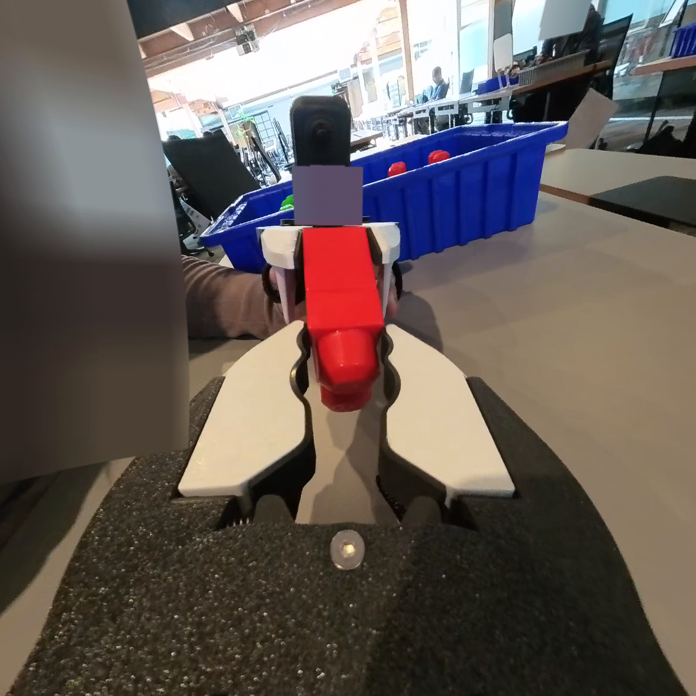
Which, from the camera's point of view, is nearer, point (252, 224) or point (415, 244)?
point (252, 224)

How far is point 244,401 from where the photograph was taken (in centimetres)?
8.3

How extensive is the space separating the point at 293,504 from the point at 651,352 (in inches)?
9.57

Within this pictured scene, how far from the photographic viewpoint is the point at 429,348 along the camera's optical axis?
10.6 cm

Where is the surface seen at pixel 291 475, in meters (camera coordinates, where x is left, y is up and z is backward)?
(0.013, -0.030, -0.069)

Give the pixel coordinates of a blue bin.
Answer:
(471,218)

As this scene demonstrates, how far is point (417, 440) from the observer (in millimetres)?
72

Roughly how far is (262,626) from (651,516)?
6.64 inches

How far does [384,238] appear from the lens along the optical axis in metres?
0.140

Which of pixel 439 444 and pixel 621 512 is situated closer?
pixel 439 444

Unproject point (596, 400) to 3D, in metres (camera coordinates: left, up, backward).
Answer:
(-0.146, -0.031, -0.172)

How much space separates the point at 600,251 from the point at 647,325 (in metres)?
0.124

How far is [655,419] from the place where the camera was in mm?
155

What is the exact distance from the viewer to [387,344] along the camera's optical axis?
116 millimetres

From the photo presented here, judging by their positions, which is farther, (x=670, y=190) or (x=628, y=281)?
(x=670, y=190)

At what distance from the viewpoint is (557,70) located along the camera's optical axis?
2407 mm

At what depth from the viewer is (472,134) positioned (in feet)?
1.547

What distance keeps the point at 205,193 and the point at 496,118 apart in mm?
3691
